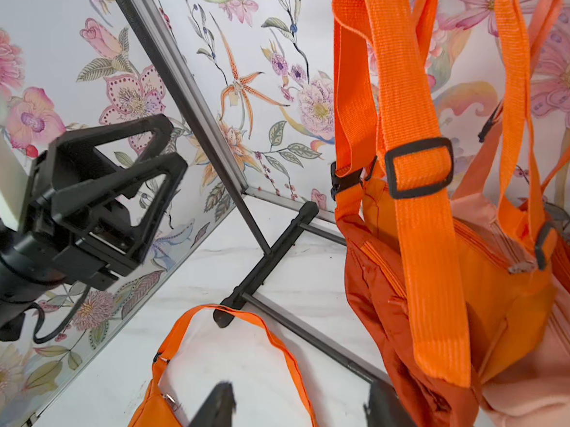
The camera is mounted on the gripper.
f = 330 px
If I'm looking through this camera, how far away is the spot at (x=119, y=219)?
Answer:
About 0.230 meters
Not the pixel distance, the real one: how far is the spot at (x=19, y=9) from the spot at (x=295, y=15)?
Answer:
About 0.445 meters
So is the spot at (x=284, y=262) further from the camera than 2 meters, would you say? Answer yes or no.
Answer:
No
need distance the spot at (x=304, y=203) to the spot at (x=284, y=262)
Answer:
About 0.138 meters
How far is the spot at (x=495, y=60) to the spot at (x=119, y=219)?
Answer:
About 0.407 meters
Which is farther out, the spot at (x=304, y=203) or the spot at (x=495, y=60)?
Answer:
The spot at (x=304, y=203)
